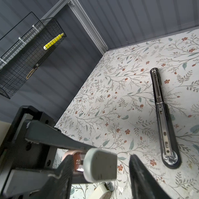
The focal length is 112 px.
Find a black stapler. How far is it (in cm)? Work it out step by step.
Position in the image: (163, 117)
Endpoints: (150, 71), (174, 169)
Size in the image = √((174 - 150)² + (169 - 71)²) = 101 px
Actual size ≈ 27.9 cm
Distance from the camera = focal length × actual size / size in the image = 112 × 27.9 / 101 = 30.9 cm
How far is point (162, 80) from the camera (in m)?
0.379
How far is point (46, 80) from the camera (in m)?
0.654
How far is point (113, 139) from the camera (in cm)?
37.0
